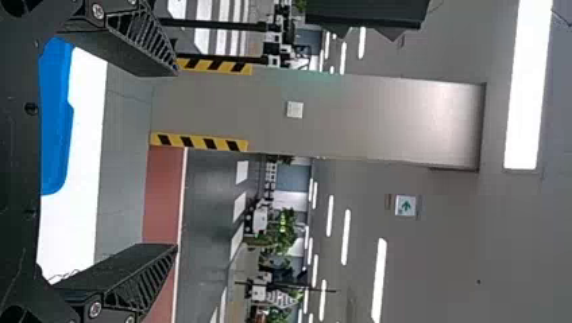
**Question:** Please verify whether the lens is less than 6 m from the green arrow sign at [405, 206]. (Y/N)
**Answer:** Y

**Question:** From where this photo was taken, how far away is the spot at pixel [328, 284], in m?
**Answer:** around 7.83 m

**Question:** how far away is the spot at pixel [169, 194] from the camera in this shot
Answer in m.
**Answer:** around 3.03 m

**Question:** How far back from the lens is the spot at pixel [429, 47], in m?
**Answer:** around 3.36 m

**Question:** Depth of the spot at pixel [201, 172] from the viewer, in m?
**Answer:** around 4.04 m

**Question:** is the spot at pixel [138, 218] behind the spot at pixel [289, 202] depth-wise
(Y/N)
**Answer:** N

